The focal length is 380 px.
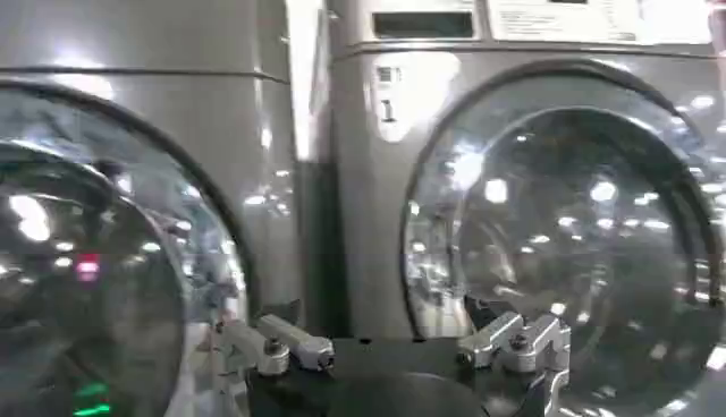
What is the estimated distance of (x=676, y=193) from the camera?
1.894 ft

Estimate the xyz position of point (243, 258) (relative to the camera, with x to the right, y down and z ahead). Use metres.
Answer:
(-0.171, 0.059, 0.519)

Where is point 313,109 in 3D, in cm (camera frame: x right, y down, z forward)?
(-8.4, -16.7, 59.0)

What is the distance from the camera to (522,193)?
606 millimetres

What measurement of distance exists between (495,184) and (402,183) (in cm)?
15.5

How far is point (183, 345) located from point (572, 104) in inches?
26.03

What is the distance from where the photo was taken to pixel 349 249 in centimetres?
55.0

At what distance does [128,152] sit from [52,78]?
131mm

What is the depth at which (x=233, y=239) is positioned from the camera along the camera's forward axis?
1.701 ft

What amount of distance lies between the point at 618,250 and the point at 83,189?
2.669ft

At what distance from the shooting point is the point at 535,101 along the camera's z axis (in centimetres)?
57.3

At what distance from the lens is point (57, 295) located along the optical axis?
49.9cm

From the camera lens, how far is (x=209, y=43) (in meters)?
0.535

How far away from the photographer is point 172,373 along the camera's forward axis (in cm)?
50.8

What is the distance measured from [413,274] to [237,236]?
0.250 metres

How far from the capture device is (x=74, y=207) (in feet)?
1.670

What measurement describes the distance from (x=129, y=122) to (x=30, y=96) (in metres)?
0.116

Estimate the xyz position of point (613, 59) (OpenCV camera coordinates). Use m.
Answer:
(0.386, -0.246, 0.583)
